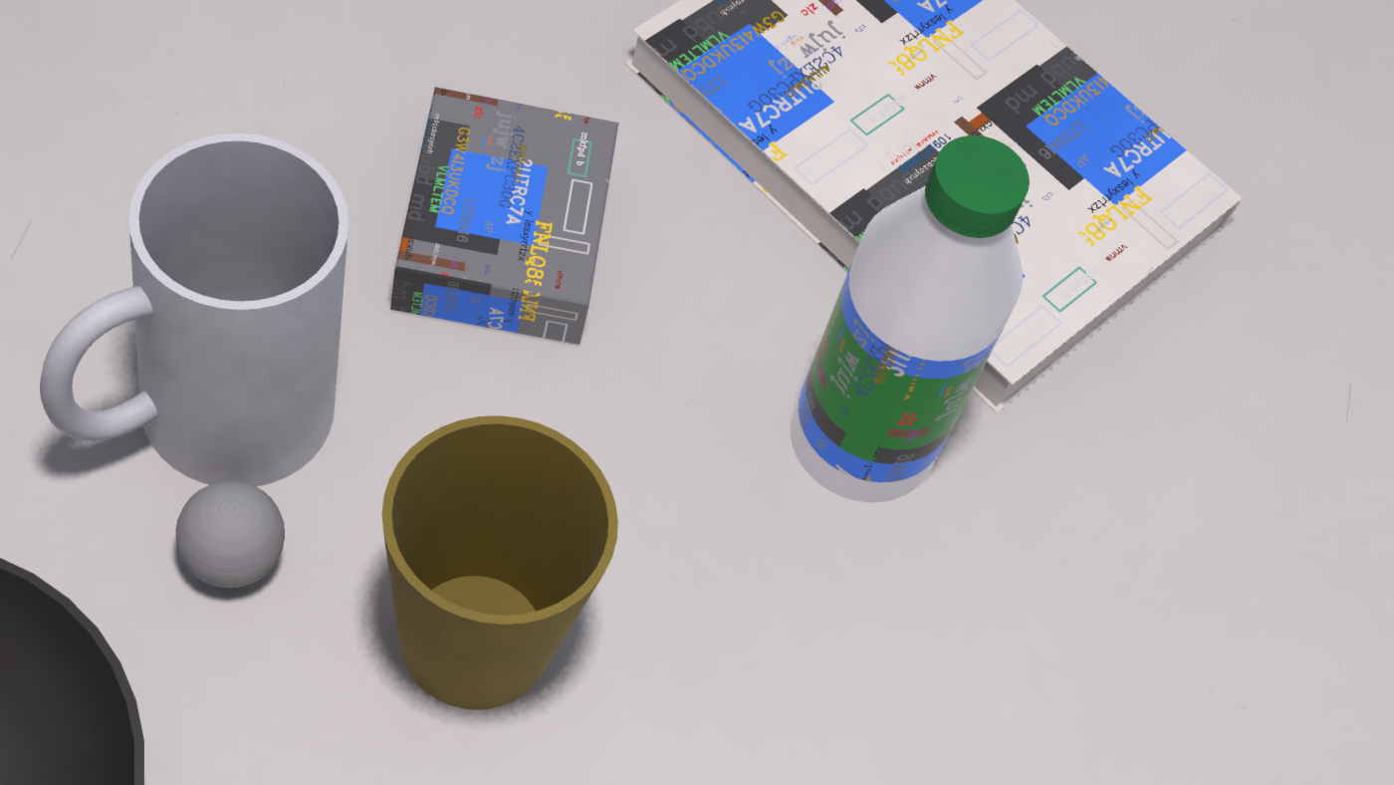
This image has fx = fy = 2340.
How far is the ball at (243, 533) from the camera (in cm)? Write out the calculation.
Physical size ≈ 3.4 cm
Edges: (176, 533), (284, 533)
Size in the image = 284 − 176 = 108 px
Distance = focal length × physical size / size in the image = 2340 × 3.4 / 108 = 73.7 cm
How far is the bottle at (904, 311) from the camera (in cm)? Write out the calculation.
Physical size ≈ 5.4 cm
Edges: (844, 281), (990, 354)
Size in the image = √((990 − 844)² + (354 − 281)²) = 163 px
Distance = focal length × physical size / size in the image = 2340 × 5.4 / 163 = 77.5 cm
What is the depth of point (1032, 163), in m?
0.911
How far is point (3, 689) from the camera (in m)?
0.741
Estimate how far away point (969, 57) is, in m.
0.935
